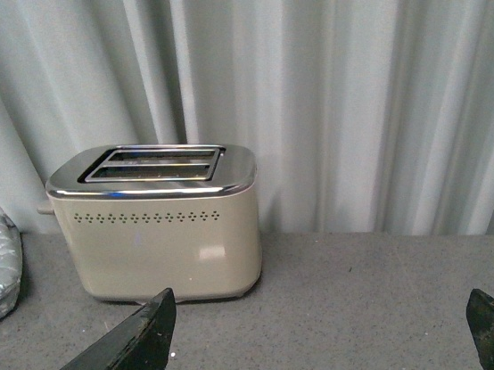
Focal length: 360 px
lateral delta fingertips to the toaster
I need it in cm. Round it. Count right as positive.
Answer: -16
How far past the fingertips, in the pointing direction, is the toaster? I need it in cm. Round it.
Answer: 28
